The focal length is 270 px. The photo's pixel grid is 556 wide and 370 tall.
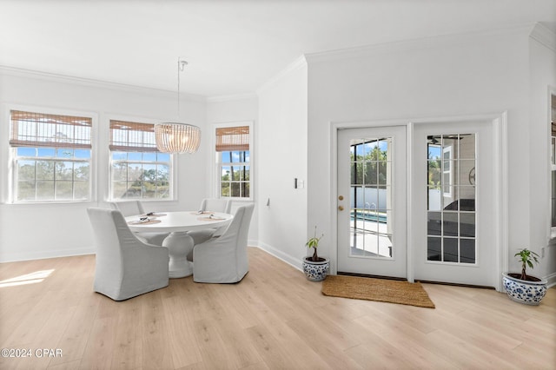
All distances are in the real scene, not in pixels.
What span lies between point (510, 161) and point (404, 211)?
1.17 m

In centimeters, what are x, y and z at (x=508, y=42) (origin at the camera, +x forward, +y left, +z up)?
(284, -246, 151)

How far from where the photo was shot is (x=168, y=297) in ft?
8.86

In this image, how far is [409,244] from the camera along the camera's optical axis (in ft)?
10.3

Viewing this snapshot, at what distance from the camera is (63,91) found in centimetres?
414

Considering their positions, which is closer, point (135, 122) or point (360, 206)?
point (360, 206)

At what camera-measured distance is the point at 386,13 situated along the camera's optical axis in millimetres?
2594

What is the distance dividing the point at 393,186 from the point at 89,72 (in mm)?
4597

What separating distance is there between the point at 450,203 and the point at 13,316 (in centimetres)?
444

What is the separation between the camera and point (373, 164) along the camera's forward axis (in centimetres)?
332

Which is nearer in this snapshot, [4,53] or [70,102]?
[4,53]

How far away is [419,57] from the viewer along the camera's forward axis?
3092 mm

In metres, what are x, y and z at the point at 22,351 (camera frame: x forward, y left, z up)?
(1.83, 1.76, -1.15)

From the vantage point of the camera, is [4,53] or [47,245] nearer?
[4,53]

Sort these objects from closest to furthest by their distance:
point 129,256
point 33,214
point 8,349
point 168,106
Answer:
point 8,349
point 129,256
point 33,214
point 168,106

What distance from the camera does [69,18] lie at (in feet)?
8.72

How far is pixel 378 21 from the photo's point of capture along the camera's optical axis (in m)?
2.72

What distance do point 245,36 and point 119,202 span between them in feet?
9.28

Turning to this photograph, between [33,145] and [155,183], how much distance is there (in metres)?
1.76

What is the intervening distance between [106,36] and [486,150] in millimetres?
4418

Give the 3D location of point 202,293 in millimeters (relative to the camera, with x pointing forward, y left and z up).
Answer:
(2816, 794, -1143)

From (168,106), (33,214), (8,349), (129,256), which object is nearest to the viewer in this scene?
(8,349)

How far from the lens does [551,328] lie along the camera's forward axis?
213 cm
